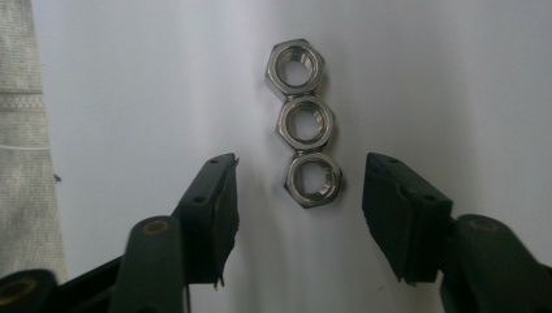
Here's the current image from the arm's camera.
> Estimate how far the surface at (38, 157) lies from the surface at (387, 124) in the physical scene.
174 millimetres
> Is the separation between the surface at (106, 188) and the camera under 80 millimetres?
no
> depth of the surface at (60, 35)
116 millimetres
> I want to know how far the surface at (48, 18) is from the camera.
116 millimetres
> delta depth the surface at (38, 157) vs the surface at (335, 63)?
30 millimetres
